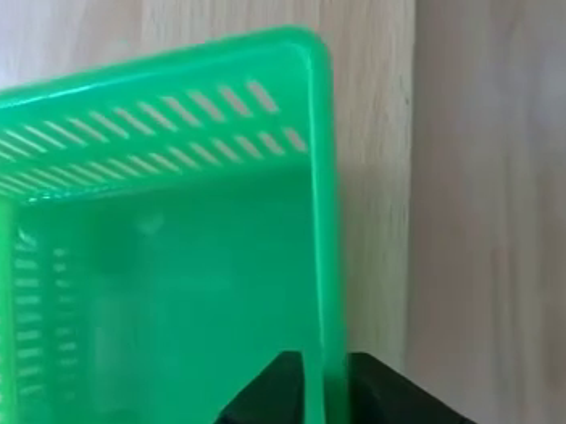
does the gripper need to shift right to line up with the green basket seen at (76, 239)
Answer: No.
At what distance from the camera does the green basket appear?
Answer: ~0.19 m.
